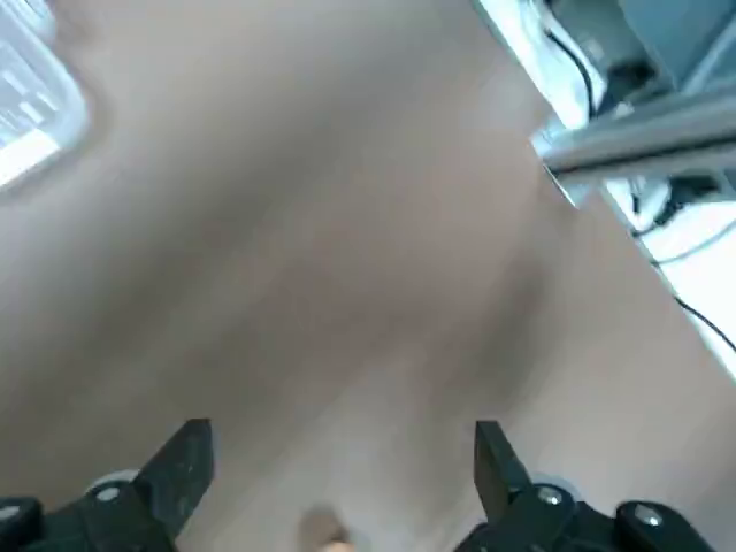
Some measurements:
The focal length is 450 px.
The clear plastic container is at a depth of 28.8 cm.
